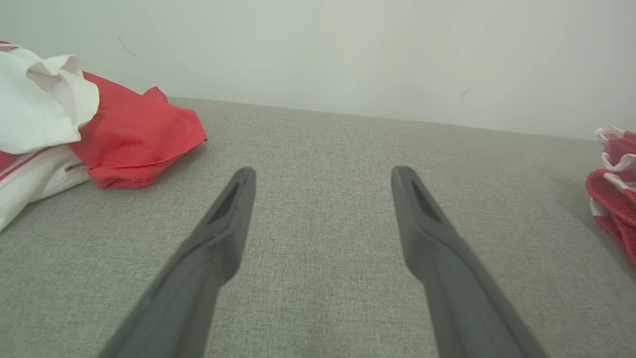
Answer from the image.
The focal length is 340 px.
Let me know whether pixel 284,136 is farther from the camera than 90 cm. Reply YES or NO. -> NO.
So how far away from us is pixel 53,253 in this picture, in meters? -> 0.220 m.
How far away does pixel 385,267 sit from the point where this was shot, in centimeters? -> 22.9 cm.
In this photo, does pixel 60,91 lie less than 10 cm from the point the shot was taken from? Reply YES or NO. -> NO.
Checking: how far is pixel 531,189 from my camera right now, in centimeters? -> 32.4 cm.
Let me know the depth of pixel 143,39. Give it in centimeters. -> 54.6 cm.
